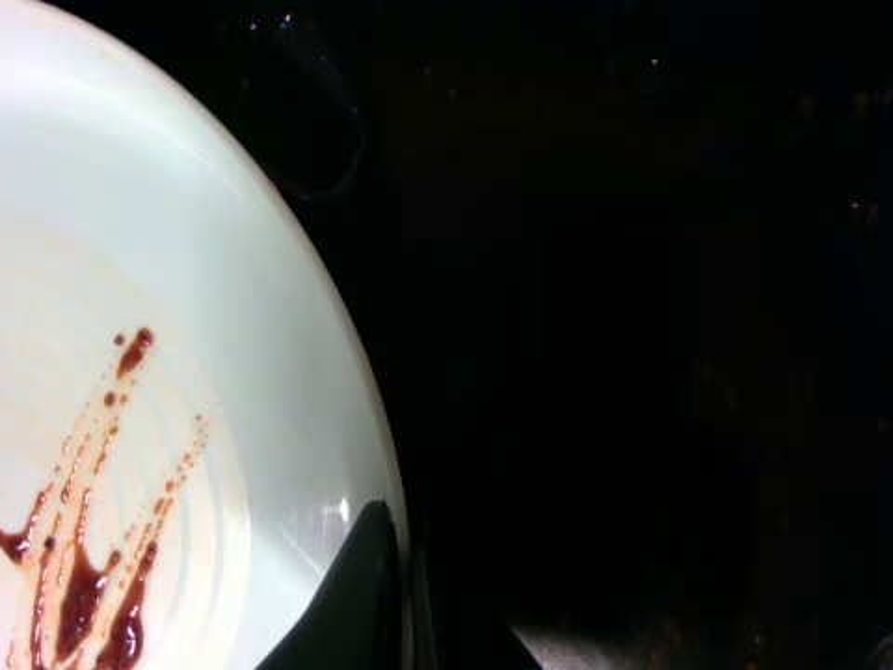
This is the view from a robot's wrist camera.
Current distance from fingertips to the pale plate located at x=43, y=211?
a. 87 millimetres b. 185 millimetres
a
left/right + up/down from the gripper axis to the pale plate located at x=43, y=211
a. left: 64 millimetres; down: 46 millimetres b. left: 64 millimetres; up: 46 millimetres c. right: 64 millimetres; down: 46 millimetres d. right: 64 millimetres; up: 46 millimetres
b
